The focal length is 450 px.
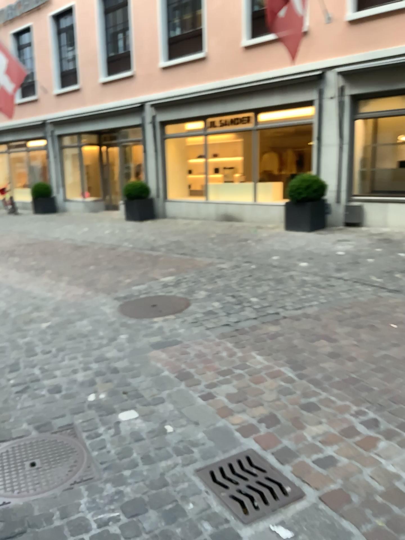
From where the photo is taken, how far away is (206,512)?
173 cm

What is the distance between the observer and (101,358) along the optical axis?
127 inches

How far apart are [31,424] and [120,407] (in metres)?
0.47

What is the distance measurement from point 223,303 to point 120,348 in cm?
132

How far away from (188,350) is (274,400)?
0.95m

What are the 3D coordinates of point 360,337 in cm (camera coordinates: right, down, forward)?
(118, 54, 336)

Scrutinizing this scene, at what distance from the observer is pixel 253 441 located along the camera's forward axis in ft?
7.19

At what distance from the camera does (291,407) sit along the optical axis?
2.46m

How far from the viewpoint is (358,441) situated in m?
2.12

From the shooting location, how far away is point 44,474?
2.00 meters

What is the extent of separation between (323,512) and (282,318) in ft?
7.40

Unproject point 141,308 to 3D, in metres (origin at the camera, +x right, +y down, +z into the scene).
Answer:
(-0.59, 0.43, 4.43)

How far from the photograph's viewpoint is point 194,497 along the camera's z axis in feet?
5.94

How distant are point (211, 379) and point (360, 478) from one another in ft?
3.77

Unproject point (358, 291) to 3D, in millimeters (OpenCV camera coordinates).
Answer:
(1582, 272, 4570)

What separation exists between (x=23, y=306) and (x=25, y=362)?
1.67 metres

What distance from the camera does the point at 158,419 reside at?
241cm

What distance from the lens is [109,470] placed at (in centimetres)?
200
